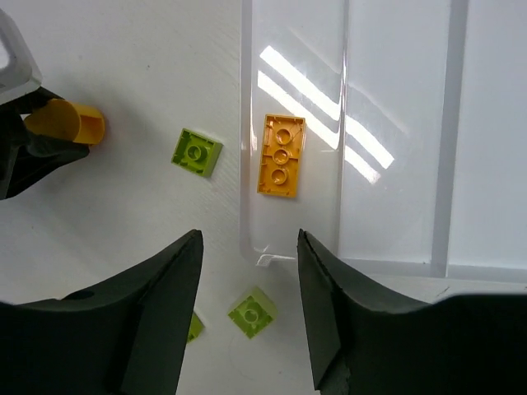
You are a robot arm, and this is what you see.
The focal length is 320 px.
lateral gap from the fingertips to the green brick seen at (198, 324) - left by 6 cm
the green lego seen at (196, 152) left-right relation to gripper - left
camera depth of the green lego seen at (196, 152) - 28 cm
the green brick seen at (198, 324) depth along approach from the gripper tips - 2 cm
